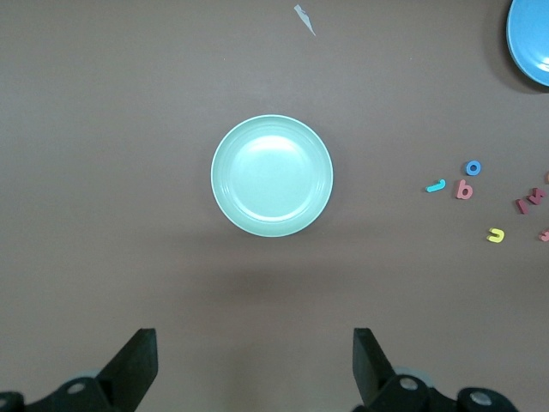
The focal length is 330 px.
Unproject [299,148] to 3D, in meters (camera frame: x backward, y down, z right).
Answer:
(-0.550, -0.102, 0.037)

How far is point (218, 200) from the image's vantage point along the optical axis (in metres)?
0.54

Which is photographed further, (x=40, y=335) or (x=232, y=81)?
(x=40, y=335)

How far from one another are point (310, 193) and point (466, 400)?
472 millimetres

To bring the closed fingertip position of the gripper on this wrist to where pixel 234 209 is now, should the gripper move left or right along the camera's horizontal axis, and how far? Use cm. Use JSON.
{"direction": "left", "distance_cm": 6.1}

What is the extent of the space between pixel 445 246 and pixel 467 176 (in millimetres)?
128

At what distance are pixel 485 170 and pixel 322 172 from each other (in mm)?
283

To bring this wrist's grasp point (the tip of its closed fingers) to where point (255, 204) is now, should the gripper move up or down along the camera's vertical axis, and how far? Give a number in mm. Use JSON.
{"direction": "up", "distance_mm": 71}

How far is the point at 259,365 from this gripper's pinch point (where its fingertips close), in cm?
51.0

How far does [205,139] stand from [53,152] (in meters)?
0.26

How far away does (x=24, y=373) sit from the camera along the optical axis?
617 mm

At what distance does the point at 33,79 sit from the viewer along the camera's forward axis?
1.746 ft

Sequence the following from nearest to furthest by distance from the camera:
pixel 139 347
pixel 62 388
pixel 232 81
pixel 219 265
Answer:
pixel 62 388 < pixel 139 347 < pixel 232 81 < pixel 219 265

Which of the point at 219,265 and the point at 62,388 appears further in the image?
the point at 219,265

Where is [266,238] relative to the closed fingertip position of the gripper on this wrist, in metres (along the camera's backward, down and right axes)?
(-0.416, -0.013, -0.008)

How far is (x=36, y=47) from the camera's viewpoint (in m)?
0.53

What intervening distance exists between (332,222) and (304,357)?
0.26 metres

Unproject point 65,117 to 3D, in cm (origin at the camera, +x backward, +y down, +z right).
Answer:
(-54.2, -15.3, -34.8)

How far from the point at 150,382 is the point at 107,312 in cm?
53.8

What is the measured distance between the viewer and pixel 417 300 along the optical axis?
0.60 meters

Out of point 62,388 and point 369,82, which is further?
point 369,82

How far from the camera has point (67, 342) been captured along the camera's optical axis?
608 mm

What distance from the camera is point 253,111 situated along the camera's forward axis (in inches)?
21.44

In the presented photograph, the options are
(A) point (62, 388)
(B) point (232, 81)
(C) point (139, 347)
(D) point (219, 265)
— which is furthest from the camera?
(D) point (219, 265)

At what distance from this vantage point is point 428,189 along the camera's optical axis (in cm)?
56.6

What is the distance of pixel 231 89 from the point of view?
1.768 feet

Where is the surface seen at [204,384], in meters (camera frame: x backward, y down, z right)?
(-0.625, 0.330, -0.137)
